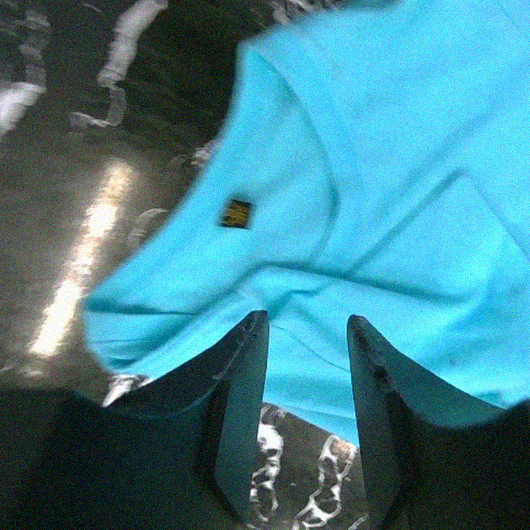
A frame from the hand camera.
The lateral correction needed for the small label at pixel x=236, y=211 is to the left.
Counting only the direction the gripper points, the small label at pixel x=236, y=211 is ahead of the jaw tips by 96 mm.
